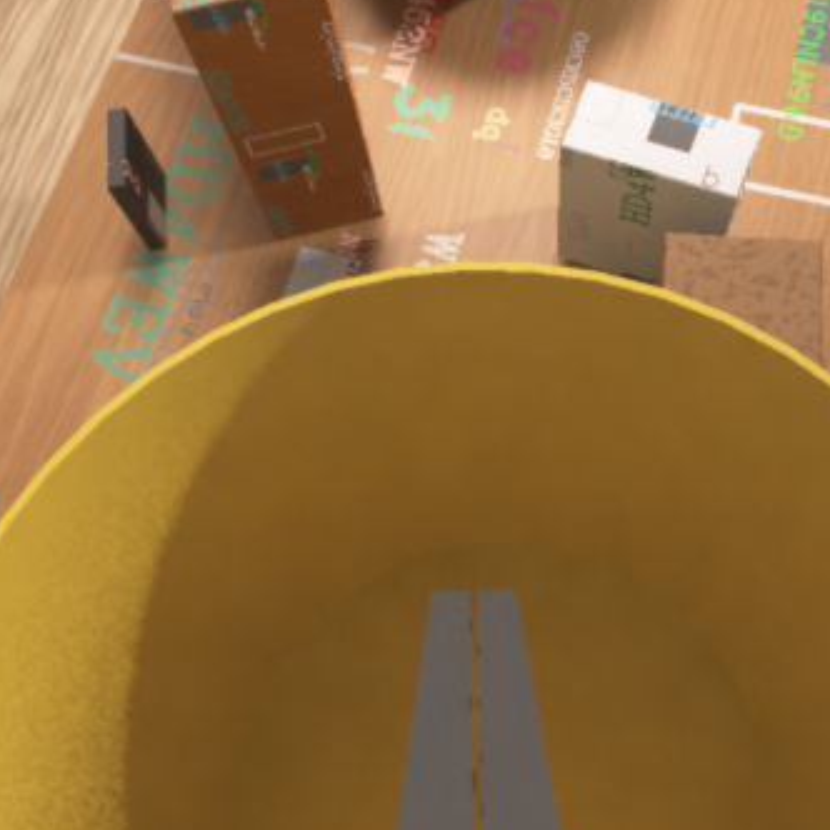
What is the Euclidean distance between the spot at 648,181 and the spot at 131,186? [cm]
22.7 centimetres
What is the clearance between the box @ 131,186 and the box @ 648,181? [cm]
18.8 centimetres
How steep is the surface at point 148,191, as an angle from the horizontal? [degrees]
90 degrees
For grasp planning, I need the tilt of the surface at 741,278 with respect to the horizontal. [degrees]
0 degrees
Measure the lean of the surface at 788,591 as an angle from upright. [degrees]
7 degrees
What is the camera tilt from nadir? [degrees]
21 degrees
